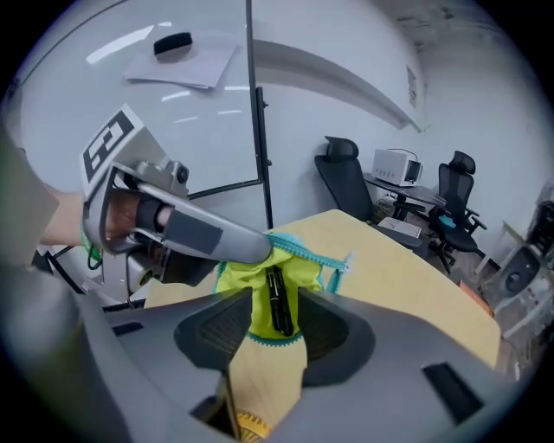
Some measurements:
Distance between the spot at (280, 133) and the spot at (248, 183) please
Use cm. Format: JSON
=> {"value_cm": 45.5}
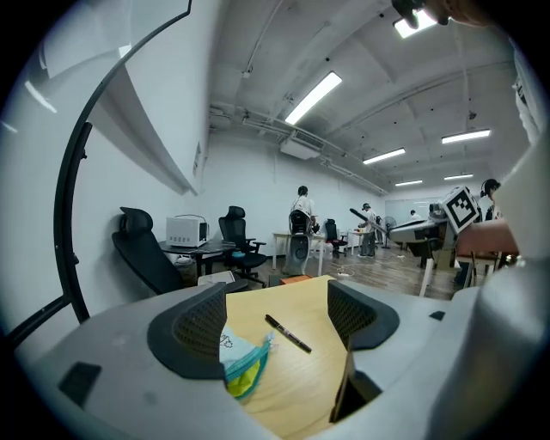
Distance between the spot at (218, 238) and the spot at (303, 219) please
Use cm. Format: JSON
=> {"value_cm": 191.8}
